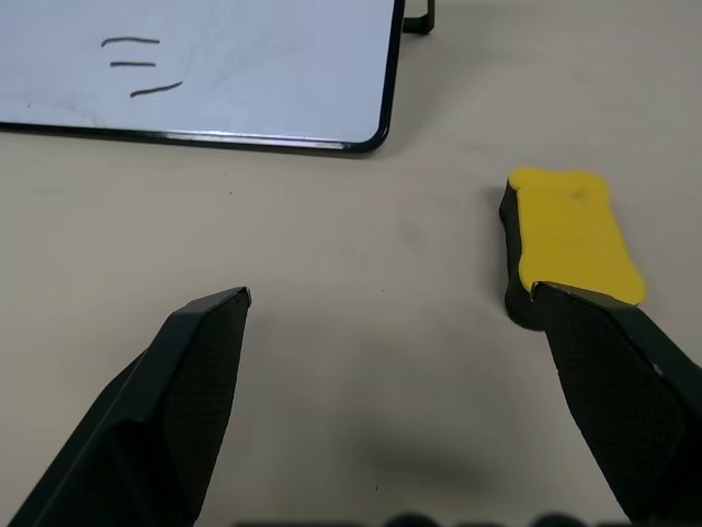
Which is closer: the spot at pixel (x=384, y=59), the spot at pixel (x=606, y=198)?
spot at pixel (x=606, y=198)
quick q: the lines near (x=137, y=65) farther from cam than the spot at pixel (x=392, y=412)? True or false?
True
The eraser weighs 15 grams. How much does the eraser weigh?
15 grams
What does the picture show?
A black gripper is over a pale tabletop, with a yellow and black eraser on the right and a whiteboard with three dark marks at the upper left.
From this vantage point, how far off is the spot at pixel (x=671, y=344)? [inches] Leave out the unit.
2.7
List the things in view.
A whiteboard with dark marks, a yellow and black eraser, two black gripper fingers and a pale tabletop.
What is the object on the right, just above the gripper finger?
A yellow and black eraser
